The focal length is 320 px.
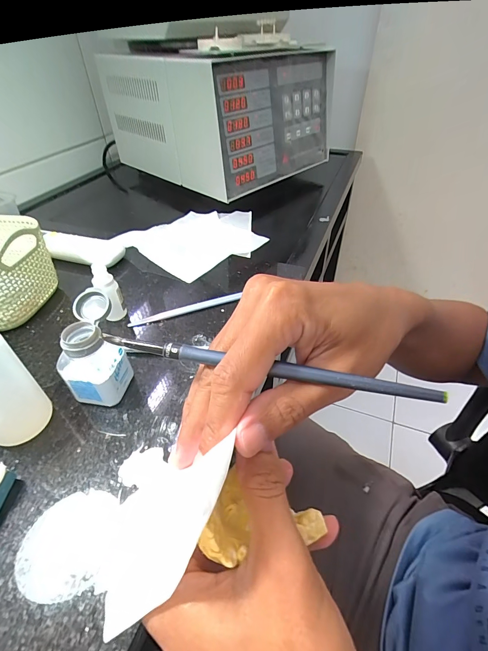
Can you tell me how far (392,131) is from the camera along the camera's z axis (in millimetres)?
765

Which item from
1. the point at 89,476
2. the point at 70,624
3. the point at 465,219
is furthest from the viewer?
the point at 465,219

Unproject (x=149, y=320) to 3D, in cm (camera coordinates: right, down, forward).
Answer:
(-10.3, -0.5, 35.4)

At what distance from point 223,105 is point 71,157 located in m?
0.494

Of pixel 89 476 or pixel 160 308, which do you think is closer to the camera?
pixel 89 476

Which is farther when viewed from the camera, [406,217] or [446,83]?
[406,217]

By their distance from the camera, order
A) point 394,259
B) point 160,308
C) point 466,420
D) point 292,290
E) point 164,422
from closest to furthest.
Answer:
point 292,290, point 164,422, point 160,308, point 466,420, point 394,259

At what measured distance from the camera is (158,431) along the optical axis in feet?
0.852

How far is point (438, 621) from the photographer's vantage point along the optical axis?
291mm

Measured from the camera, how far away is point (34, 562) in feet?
0.647

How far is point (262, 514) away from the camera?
0.431 feet

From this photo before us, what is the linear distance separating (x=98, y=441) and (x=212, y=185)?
47.1 cm

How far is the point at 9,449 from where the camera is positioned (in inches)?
9.79

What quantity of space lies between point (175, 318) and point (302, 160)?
0.515 meters

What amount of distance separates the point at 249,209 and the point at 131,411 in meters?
0.452

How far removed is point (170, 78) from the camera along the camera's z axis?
0.494 metres

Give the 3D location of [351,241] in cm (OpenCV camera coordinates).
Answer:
(38.3, -29.9, 115.1)

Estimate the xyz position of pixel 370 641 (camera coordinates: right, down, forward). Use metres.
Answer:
(0.131, 0.327, 0.334)

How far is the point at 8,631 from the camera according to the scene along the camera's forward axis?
17.5 centimetres

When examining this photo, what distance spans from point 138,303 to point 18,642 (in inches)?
11.15

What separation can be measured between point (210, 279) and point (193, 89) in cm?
29.0

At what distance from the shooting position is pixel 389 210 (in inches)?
40.92

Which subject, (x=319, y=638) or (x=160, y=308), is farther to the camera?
(x=160, y=308)
